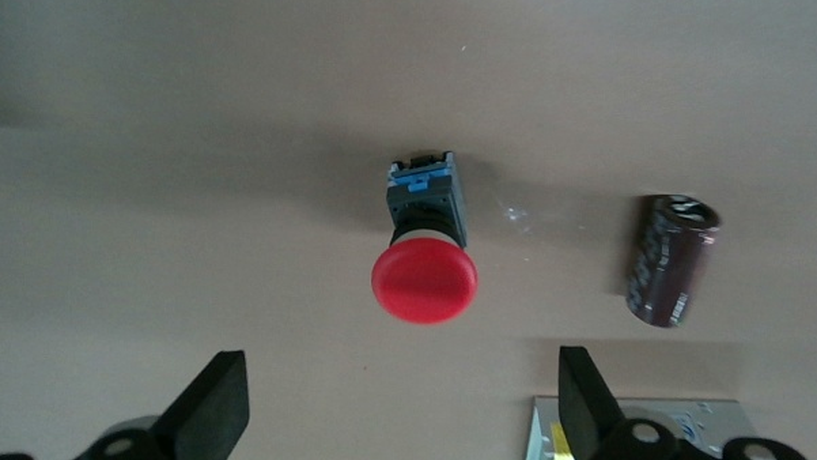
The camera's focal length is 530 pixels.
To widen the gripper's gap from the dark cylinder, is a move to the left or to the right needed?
left
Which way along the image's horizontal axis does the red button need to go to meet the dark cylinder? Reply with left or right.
right
